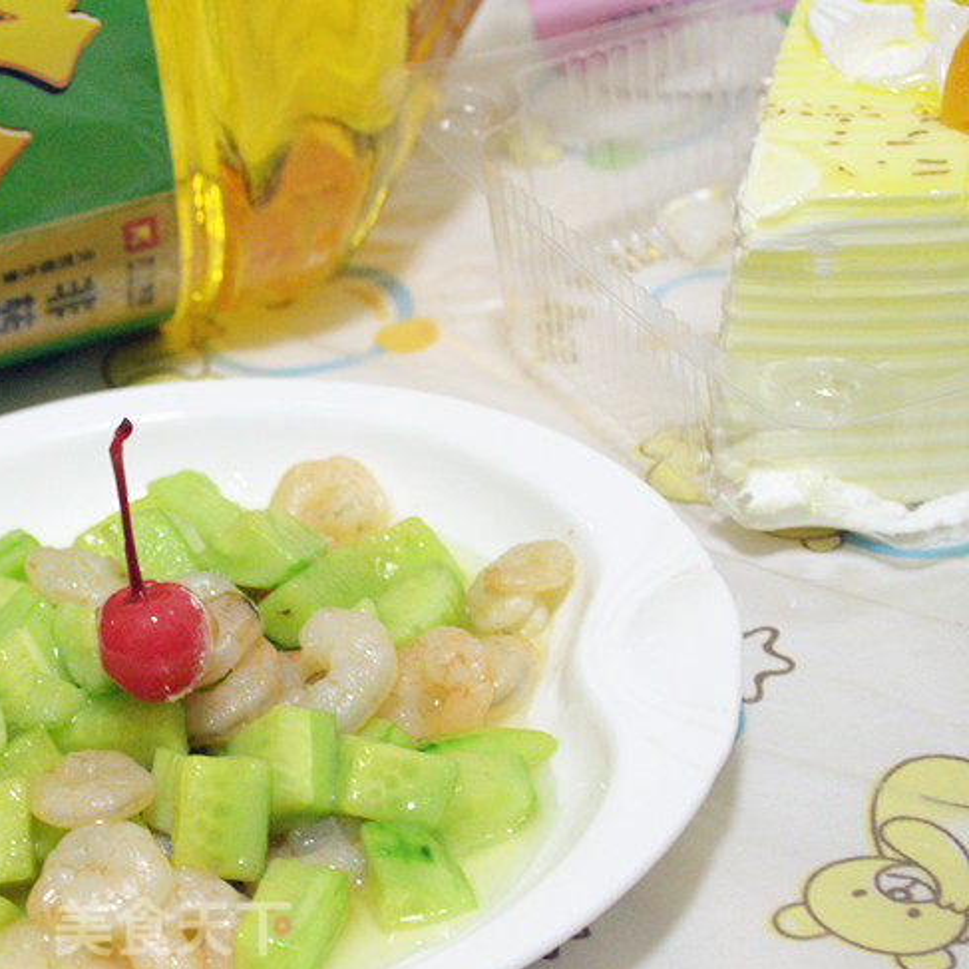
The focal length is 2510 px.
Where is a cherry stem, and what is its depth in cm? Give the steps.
Pixel: (126, 508)
Endpoints: (118, 424), (136, 599)
Size in the image = √((136 − 118)² + (599 − 424)²) = 176 px
Physical size ≈ 3.4 cm
Distance = focal length × physical size ÷ size in the image = 2510 × 3.4 ÷ 176 = 48.5 cm
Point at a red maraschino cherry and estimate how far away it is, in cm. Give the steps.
Pixel: (150, 617)
Endpoints: (118, 424), (164, 699)
Size in the image = √((164 − 118)² + (699 − 424)²) = 279 px
Physical size ≈ 5.4 cm
Distance = focal length × physical size ÷ size in the image = 2510 × 5.4 ÷ 279 = 48.6 cm
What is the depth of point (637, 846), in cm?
46.0
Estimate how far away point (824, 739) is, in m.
0.53
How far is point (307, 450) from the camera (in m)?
0.61
